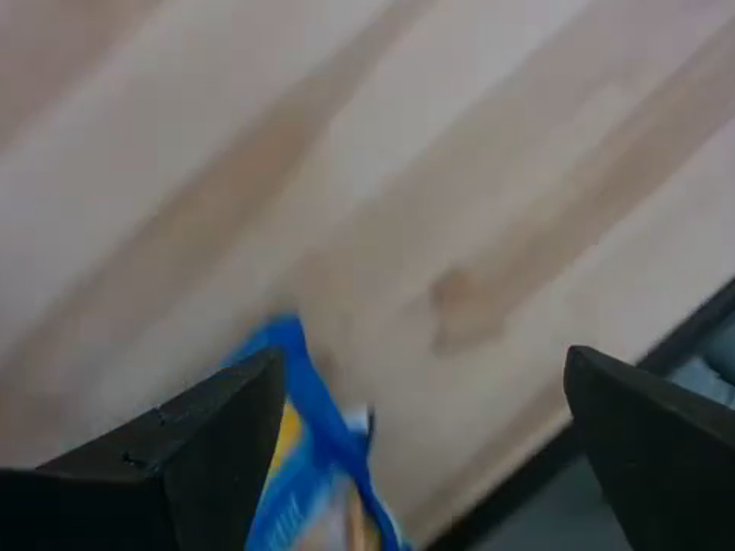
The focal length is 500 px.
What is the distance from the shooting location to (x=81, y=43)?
0.530 feet

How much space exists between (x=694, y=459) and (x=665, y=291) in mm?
180

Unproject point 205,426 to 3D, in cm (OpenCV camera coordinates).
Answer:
(-2.3, 2.1, 7.0)

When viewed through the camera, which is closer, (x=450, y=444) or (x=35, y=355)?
(x=35, y=355)

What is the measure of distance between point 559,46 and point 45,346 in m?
0.223

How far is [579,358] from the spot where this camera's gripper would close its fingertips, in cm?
3.1

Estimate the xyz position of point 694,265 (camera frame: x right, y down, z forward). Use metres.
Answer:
(0.150, -0.005, 0.221)

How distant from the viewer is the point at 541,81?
189mm

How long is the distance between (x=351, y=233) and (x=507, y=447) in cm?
12.6

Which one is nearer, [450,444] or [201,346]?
[201,346]

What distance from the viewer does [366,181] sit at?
188mm

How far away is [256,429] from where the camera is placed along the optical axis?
0.292 feet

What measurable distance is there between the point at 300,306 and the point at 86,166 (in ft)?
0.292

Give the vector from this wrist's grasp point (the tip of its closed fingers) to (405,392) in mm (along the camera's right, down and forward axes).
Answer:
(3, 30, 104)

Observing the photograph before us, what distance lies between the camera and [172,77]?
16.8cm

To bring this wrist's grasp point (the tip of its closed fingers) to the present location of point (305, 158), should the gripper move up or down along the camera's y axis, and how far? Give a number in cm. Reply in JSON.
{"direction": "up", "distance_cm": 6.3}

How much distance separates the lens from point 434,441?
222 mm

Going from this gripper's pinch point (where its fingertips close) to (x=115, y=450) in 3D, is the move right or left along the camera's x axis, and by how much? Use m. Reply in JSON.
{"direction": "left", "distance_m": 0.045}

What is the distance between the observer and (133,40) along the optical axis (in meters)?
0.164

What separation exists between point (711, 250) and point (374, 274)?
157 millimetres

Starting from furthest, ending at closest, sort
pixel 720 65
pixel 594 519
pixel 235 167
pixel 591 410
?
pixel 594 519, pixel 720 65, pixel 235 167, pixel 591 410

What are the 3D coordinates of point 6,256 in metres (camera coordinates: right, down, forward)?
(-0.125, -0.007, 0.174)

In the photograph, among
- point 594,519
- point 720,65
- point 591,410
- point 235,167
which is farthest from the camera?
point 594,519

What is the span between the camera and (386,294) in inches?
7.89

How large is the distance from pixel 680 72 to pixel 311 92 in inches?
5.90

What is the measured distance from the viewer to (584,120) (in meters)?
0.195
